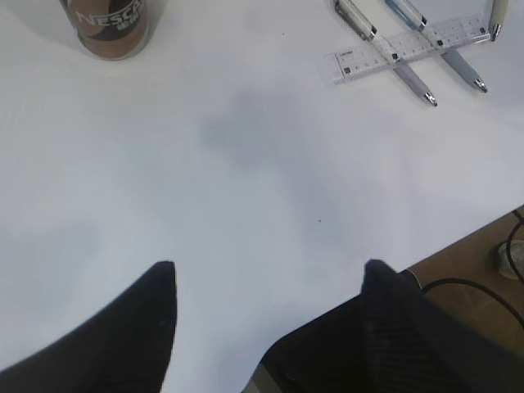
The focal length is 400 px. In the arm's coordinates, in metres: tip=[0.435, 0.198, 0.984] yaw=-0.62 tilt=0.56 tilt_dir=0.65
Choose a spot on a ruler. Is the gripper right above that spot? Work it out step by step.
Ruler: pixel (346, 65)
Where the gripper would land: (217, 265)
Error right in the image ≈ 0.112 m
Error up in the image ≈ 0.180 m
Image right, in the arm's axes = (cos(yaw), sin(yaw)) = (cos(-0.62), sin(-0.62)) = (0.814, -0.581)
Image up, in the arm's axes = (-sin(yaw), cos(yaw)) = (0.581, 0.814)
Move = error right · image right + error up · image up = 0.112 · (0.814, -0.581) + 0.180 · (0.581, 0.814) = (0.196, 0.081) m
New position = tip + move = (0.435, 0.198) + (0.196, 0.081) = (0.631, 0.279) m
Distance to move = √(0.196² + 0.081²) = 0.212 m
Lined up (within 0.02 m)? 0.212 ≥ 0.02, so no
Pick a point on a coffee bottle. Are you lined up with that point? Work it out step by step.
Coffee bottle: pixel (111, 26)
Where the gripper would land: (217, 265)
Error right in the image ≈ -0.082 m
Error up in the image ≈ 0.166 m
Image right, in the arm's axes = (cos(yaw), sin(yaw)) = (cos(-0.62), sin(-0.62)) = (0.814, -0.581)
Image up, in the arm's axes = (-sin(yaw), cos(yaw)) = (0.581, 0.814)
Move = error right · image right + error up · image up = -0.082 · (0.814, -0.581) + 0.166 · (0.581, 0.814) = (0.030, 0.183) m
New position = tip + move = (0.435, 0.198) + (0.030, 0.183) = (0.465, 0.381) m
Distance to move = √(0.030² + 0.183²) = 0.185 m
Lined up (within 0.02 m)? 0.185 ≥ 0.02, so no
